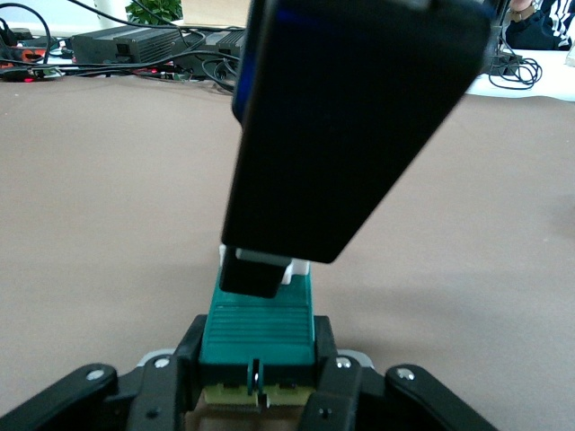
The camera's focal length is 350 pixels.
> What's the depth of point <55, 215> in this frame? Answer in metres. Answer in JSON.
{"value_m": 0.249}
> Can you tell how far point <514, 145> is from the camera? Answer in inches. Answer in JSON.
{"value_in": 15.2}
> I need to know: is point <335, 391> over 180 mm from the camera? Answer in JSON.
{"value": false}
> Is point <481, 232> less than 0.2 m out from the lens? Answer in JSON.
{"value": false}
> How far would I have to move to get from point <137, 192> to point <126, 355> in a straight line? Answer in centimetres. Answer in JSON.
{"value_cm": 15.3}
